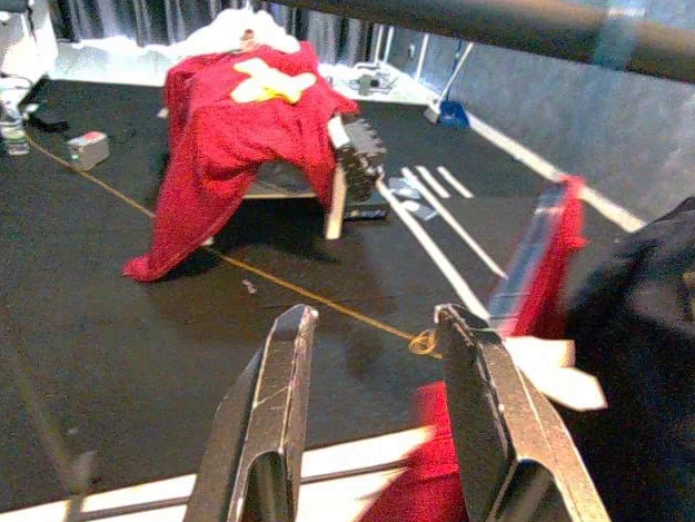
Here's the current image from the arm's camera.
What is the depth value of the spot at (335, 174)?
I'd estimate 1.269 m.
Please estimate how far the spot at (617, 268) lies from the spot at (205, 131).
About 1.040 m.
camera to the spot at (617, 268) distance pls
That's 0.335 m.
